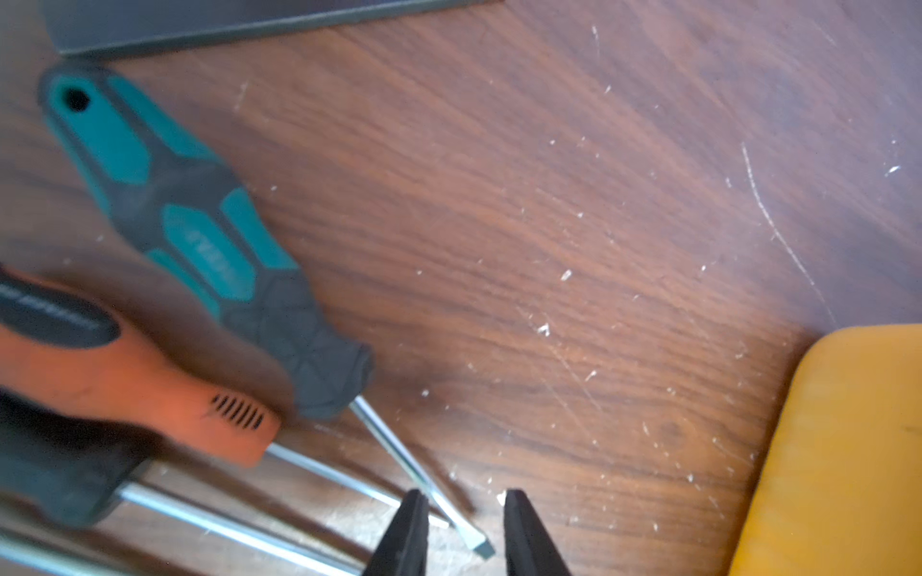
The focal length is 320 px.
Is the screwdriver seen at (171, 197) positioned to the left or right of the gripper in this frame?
left
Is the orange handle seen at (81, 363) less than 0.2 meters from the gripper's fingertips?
yes
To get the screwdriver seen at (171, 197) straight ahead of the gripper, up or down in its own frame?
up
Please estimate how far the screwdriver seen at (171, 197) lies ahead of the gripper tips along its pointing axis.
1.5 centimeters
